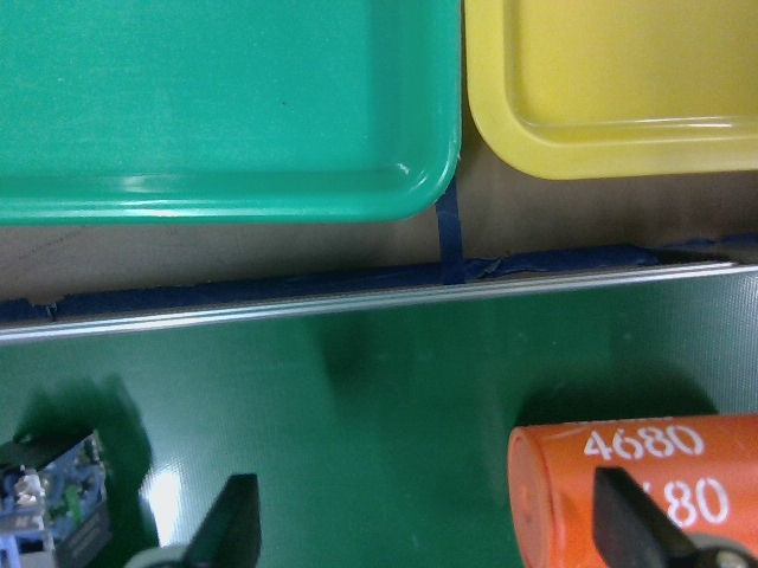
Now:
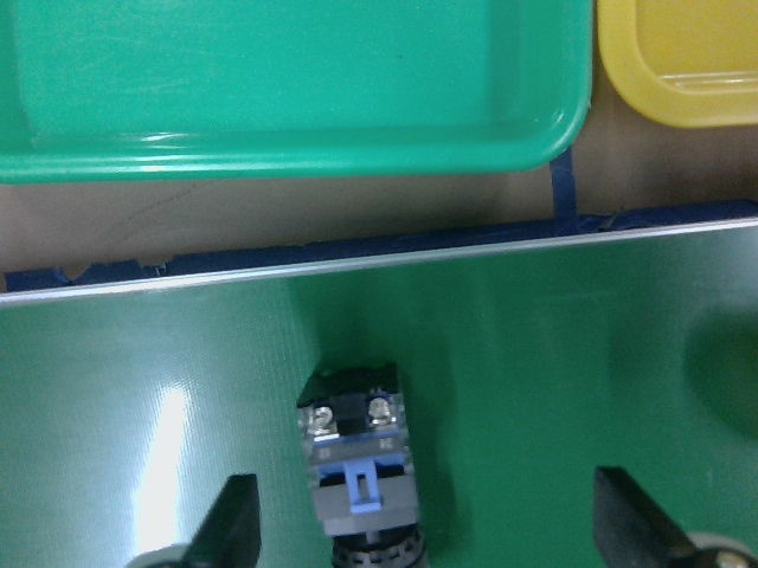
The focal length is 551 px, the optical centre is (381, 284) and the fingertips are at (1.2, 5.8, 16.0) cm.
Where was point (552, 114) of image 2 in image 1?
[424, 165]
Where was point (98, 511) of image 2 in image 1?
out of view
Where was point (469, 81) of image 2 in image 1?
[353, 127]
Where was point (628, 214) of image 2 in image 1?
[514, 258]
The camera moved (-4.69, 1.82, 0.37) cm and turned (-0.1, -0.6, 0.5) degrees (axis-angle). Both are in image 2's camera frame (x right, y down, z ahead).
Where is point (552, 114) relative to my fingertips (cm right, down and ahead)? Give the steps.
Same point in image 1: (424, 165)
Lens distortion: small
Corrected for the turn = (424, 165) rotated by (0.1, 0.6, -0.5) degrees = (429, 163)
Disparity in x = 429 − 552 = -123 px
Pixels from centre = 429 − 381 = 48 px
Depth = (focal length × move right − pixels from centre × move ahead) ÷ disparity = (551 × (-4.69) − 48 × 0.37) ÷ (-123) = (-2584.19 − 17.76) ÷ (-123) = -2601.95 ÷ (-123) = 21.2 cm
Right of the camera = (x − centre x) × depth ÷ focal length = (552 − 381) × 21.2 ÷ 551 = 6.6 cm
Down from the camera = (y − centre y) × depth ÷ focal length = (114 − 284) × 21.2 ÷ 551 = -6.5 cm
From the fingertips = (right, down, depth) − fingertips = (6.6, -6.5, 21.2) − (1.2, 5.8, 16.0) = (5.4, -12.3, 5.2) cm
If I closed now, would that point be between the fingertips? no
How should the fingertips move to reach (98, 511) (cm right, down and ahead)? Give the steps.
Same point in image 1: out of view, so can't triangulate
Depth by eye ≈ 19.0 cm
Right of the camera = (x − centre x) × depth ÷ focal length = (98 − 381) × 19.0 ÷ 551 = -9.8 cm
Down from the camera = (y − centre y) × depth ÷ focal length = (511 − 284) × 19.0 ÷ 551 = 7.8 cm
From the fingertips = (right, down, depth) − fingertips = (-9.8, 7.8, 19.0) − (1.2, 5.8, 16.0) = (-11.0, 2.0, 3.0) cm
If I closed now, would that point be between the fingertips? no
